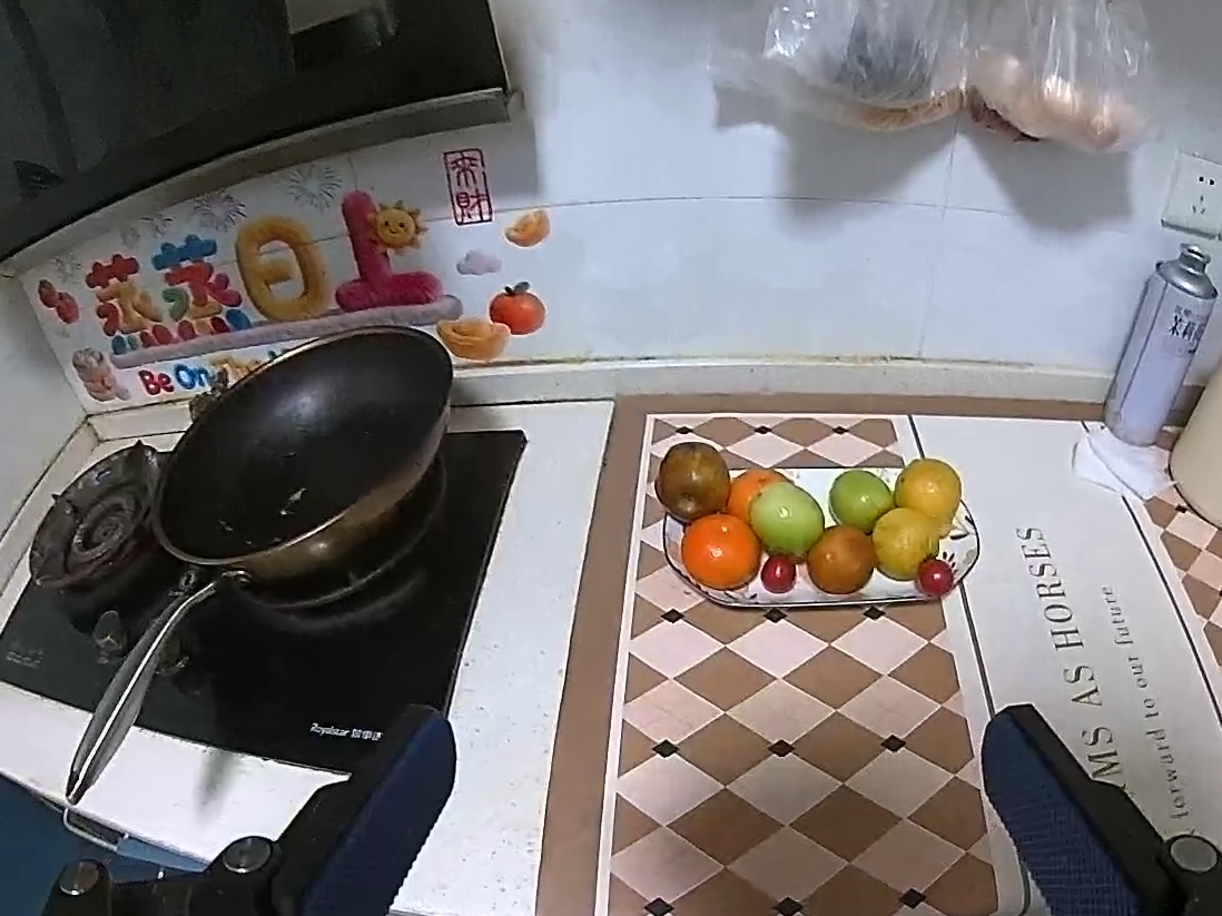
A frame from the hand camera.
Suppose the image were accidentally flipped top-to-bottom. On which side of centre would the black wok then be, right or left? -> left
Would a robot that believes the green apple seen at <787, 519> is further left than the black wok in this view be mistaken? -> yes
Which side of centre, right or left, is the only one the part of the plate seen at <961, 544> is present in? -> right
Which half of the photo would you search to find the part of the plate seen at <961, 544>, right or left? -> right
